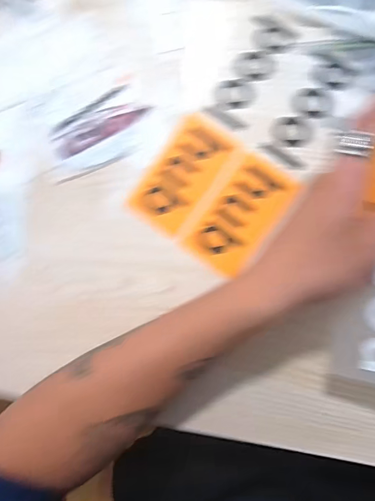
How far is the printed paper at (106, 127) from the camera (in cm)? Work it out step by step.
Edges: (49, 147), (152, 105)
Real size ~ 9.8 cm
Apparent size = sqrt((152 - 49)**2 + (147 - 105)**2) = 111 px
Focal length ~ 380 px
Depth = focal length * real size / apparent size = 380 * 9.8 / 111 = 33.5 cm
